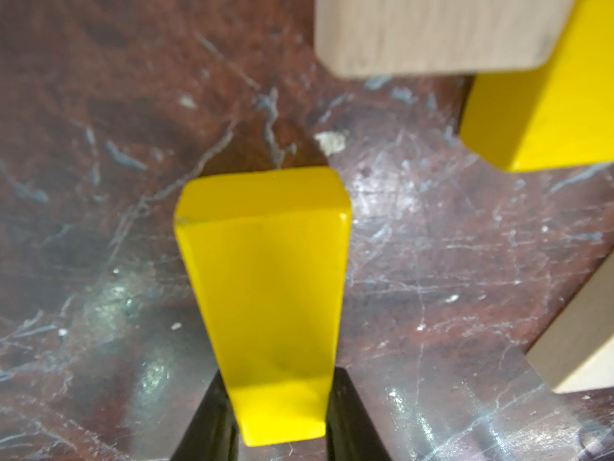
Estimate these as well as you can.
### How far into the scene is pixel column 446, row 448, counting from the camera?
18.1 cm

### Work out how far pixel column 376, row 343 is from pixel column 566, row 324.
6.6 cm

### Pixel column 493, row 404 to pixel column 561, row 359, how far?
5.9 cm

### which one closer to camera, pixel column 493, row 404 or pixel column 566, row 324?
pixel column 566, row 324

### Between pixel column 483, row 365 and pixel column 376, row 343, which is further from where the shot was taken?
pixel column 483, row 365

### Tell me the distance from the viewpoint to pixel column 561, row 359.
10.7 cm

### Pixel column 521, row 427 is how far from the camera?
17.8 cm

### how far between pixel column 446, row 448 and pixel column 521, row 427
4.4 cm

